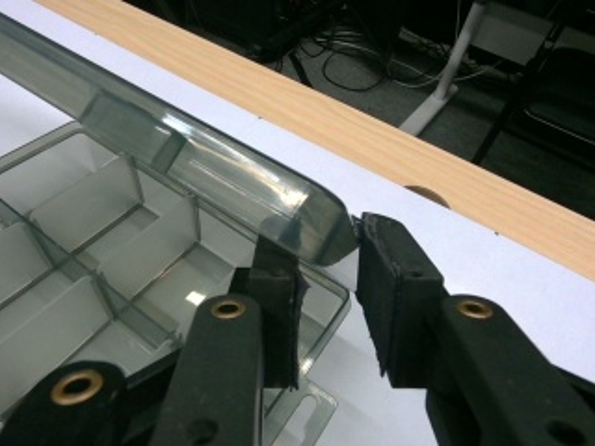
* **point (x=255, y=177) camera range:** 76 mm.
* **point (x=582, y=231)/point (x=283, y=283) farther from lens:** Point (x=582, y=231).
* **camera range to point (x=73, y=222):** 219 mm.
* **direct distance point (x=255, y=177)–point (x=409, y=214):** 224 mm.
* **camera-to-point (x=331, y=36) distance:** 1828 mm.
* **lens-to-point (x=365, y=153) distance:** 358 mm.
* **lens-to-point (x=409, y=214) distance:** 282 mm.
